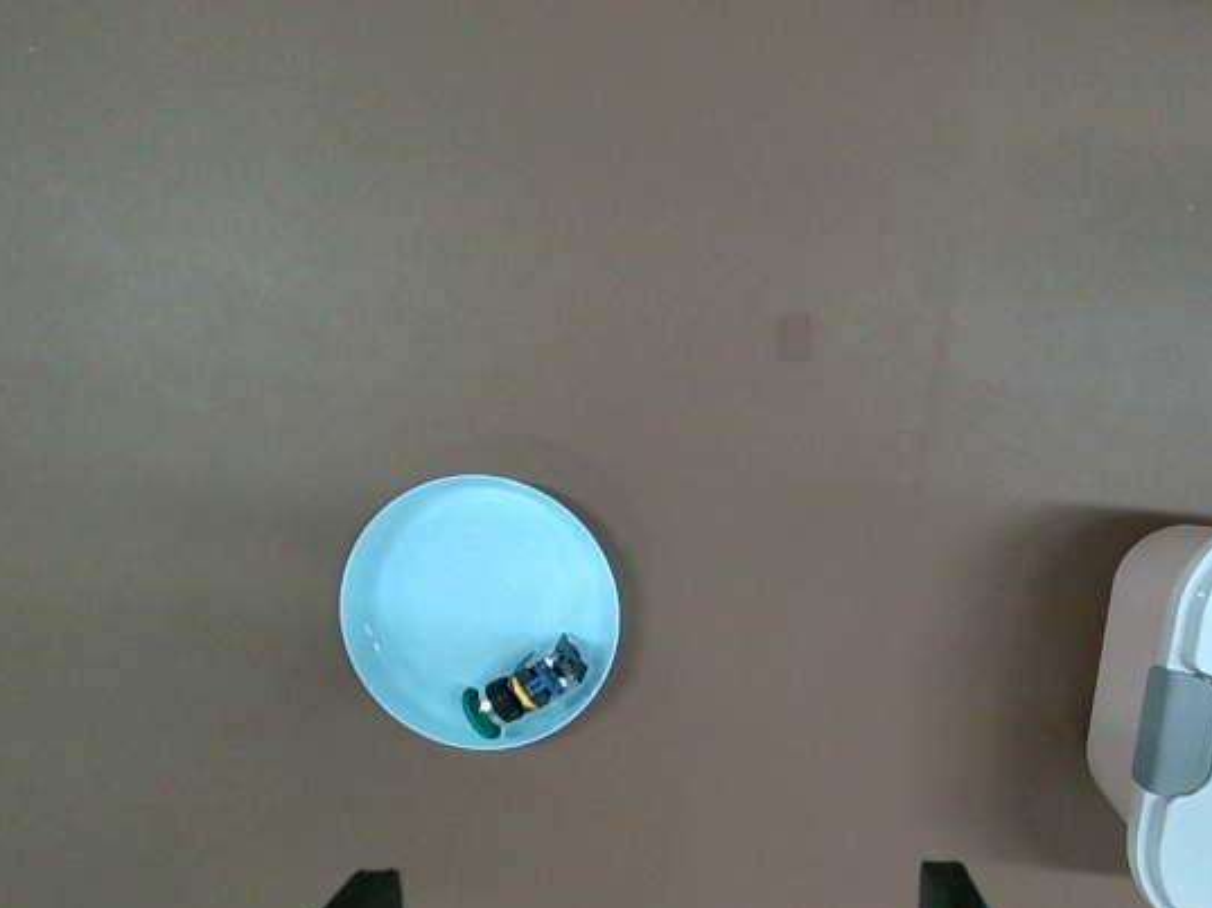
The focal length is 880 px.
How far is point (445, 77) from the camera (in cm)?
54.1
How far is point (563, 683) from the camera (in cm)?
56.3
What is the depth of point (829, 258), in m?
0.56
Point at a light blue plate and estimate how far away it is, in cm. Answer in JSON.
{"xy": [472, 570], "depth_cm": 58.7}
